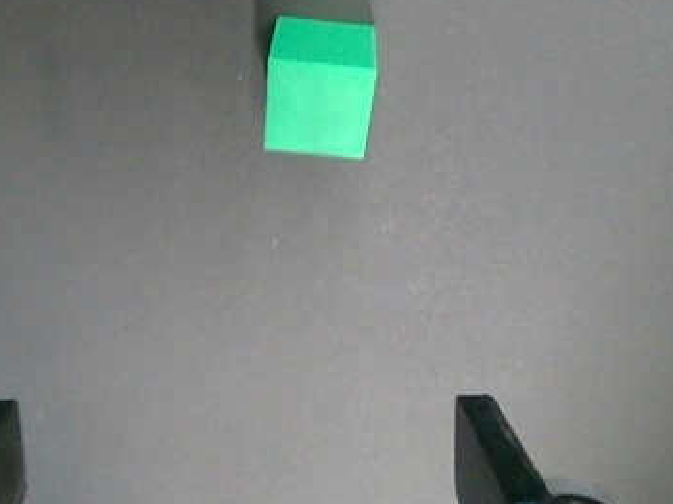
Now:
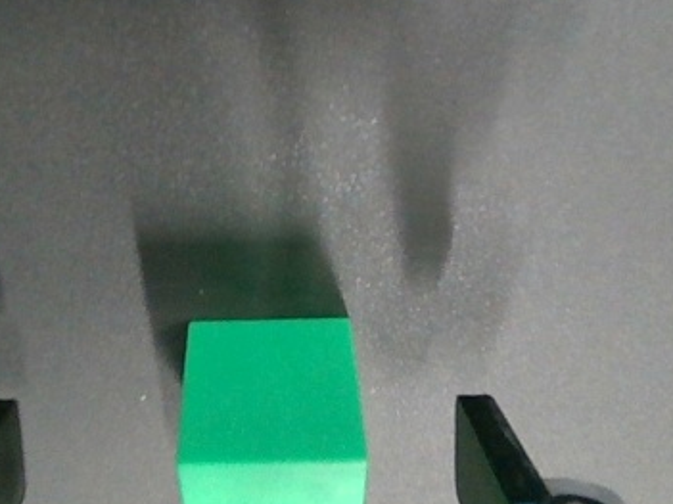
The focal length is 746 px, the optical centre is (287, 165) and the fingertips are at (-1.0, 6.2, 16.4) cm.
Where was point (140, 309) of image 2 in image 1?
[250, 3]
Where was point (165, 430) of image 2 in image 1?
[253, 100]
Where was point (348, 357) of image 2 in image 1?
[371, 44]
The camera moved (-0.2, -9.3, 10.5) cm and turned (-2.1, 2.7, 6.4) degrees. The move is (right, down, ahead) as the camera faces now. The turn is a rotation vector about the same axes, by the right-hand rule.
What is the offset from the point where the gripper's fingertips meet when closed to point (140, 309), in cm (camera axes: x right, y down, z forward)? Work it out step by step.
In image 1: (250, 3)
Lens distortion: small
Corrected for the turn = (250, 3) rotated by (2.1, -2.7, -6.4) degrees = (195, -19)
Disparity in y = -19 - 309 = -328 px
Pixels from centre = -19 - 165 = -184 px
Depth = (focal length * move down - pixels from centre * move ahead) / disparity = (746 * (-9.3) - (-184) * 10.5) / (-328) = (-6937.8 - (-1932)) / (-328) = -5005.8 / (-328) = 15.3 cm
Right of the camera = (x - centre x) * depth / focal length = (140 - 287) * 15.3 / 746 = -3.0 cm
Down from the camera = (y - centre y) * depth / focal length = (309 - 165) * 15.3 / 746 = 3.0 cm
Offset = (right, down, depth) - fingertips = (-3.0, 3.0, 15.3) - (-1.0, 6.2, 16.4) = (-2.0, -3.2, -1.1) cm
If I closed now, would that point be between the fingertips? no
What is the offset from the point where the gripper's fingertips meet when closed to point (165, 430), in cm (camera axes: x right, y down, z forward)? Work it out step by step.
In image 1: (253, 100)
Lens distortion: small
Corrected for the turn = (253, 100) rotated by (2.1, -2.7, -6.4) degrees = (209, 78)
Disparity in y = 78 - 430 = -352 px
Pixels from centre = 78 - 165 = -87 px
Depth = (focal length * move down - pixels from centre * move ahead) / disparity = (746 * (-9.3) - (-87) * 10.5) / (-352) = (-6937.8 - (-913.5)) / (-352) = -6024.3 / (-352) = 17.1 cm
Right of the camera = (x - centre x) * depth / focal length = (165 - 287) * 17.1 / 746 = -2.8 cm
Down from the camera = (y - centre y) * depth / focal length = (430 - 165) * 17.1 / 746 = 6.1 cm
Offset = (right, down, depth) - fingertips = (-2.8, 6.1, 17.1) - (-1.0, 6.2, 16.4) = (-1.8, -0.1, 0.7) cm
If I closed now, would that point be between the fingertips? maybe
